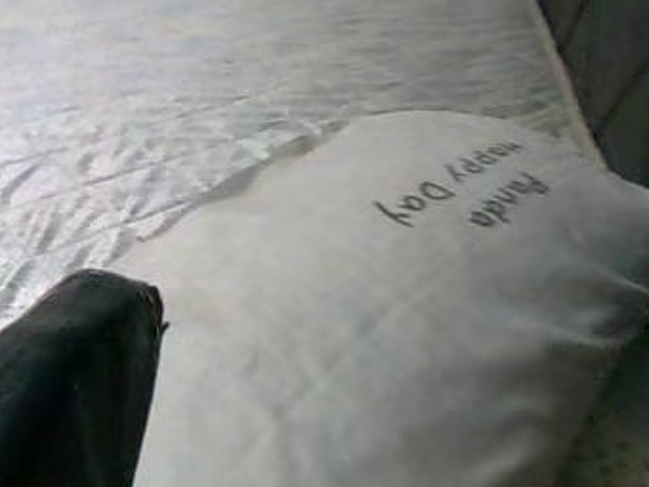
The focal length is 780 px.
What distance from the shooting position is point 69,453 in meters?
0.07

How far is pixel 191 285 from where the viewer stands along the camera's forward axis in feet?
1.47

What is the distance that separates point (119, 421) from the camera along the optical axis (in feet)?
0.29

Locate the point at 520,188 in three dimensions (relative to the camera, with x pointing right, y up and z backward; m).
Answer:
(0.135, 0.038, -0.534)

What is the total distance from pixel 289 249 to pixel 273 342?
7.9cm

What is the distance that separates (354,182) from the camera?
52.4cm

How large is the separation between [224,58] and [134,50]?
0.13 metres

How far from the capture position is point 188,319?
0.42 metres

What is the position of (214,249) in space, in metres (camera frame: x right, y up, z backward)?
(-0.066, -0.004, -0.479)

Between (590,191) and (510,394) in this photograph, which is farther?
(590,191)

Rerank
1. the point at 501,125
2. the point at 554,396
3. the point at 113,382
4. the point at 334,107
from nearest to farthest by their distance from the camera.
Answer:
the point at 113,382 < the point at 554,396 < the point at 501,125 < the point at 334,107

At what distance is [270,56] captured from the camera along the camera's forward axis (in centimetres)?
110.8

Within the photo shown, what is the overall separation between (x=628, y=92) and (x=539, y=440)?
48.0 centimetres

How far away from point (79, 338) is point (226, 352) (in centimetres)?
32.2

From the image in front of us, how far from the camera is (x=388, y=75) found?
1.06 meters

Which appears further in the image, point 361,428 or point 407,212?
point 407,212

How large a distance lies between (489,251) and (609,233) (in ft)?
0.38

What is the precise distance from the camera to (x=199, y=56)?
43.94 inches

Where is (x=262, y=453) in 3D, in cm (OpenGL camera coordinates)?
(-2.8, -9.5, -35.4)

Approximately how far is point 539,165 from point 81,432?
0.53m

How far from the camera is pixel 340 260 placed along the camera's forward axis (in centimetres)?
45.1

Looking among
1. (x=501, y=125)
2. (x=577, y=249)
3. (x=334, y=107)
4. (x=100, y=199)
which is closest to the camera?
(x=577, y=249)

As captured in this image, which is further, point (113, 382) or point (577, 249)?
point (577, 249)
